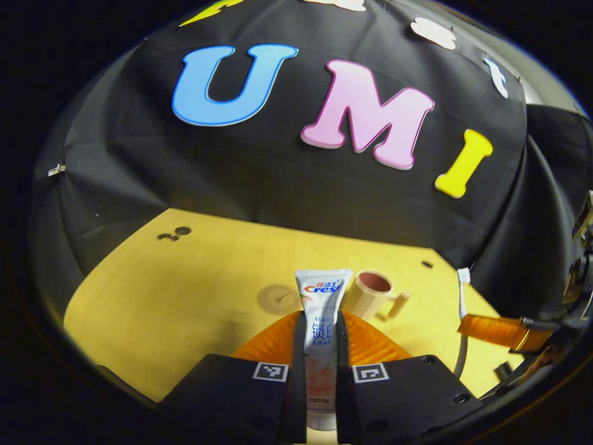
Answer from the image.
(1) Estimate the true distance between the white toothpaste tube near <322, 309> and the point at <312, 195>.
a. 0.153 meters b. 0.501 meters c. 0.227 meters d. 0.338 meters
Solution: b
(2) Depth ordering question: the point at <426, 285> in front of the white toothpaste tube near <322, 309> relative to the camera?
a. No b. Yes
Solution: a
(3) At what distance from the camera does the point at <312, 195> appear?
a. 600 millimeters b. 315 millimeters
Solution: a
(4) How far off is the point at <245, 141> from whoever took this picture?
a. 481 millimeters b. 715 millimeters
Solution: a
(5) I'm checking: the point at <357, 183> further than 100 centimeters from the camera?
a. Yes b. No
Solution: b
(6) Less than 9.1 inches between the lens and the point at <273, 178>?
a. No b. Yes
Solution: a
